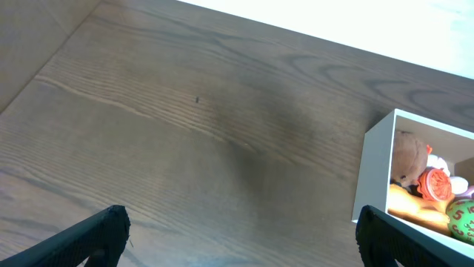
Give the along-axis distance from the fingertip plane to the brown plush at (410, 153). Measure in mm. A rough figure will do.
approximately 265 millimeters
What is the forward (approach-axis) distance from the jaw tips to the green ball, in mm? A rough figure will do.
approximately 202 millimeters
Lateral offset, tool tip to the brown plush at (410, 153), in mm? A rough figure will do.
right 281 millimeters
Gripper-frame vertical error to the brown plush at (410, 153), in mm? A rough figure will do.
down 127 millimeters
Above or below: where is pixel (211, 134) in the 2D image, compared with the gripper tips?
above
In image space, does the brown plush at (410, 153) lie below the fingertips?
no
